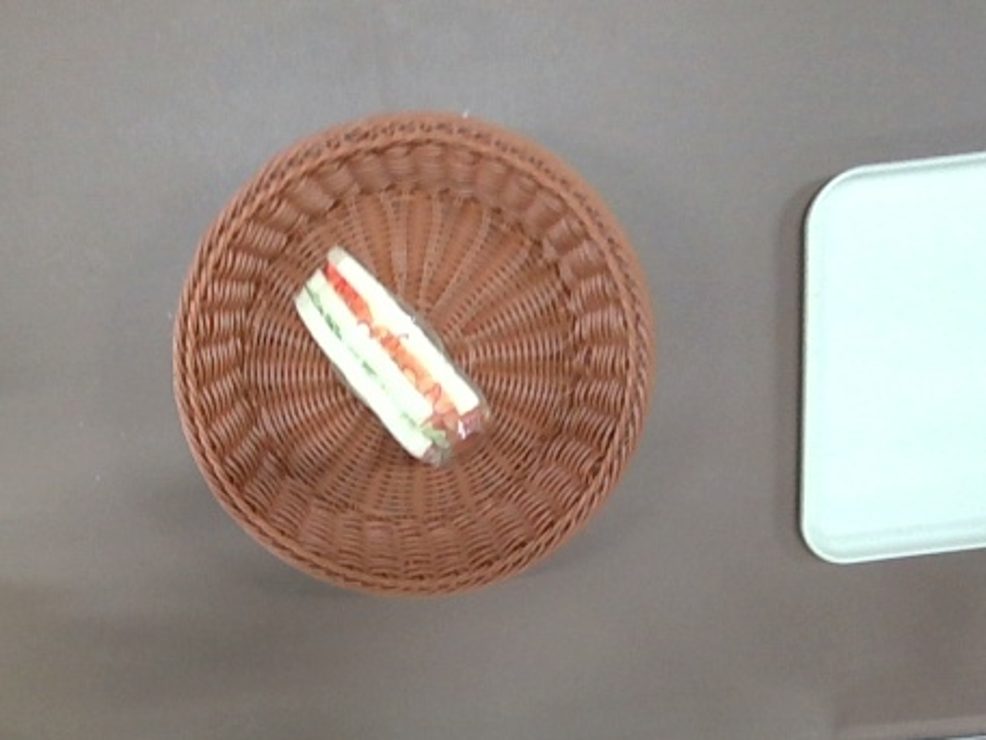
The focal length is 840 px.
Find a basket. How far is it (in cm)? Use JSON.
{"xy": [474, 223], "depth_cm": 53.1}
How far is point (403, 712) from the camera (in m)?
0.636
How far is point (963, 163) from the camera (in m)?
0.533
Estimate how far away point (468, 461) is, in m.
0.574
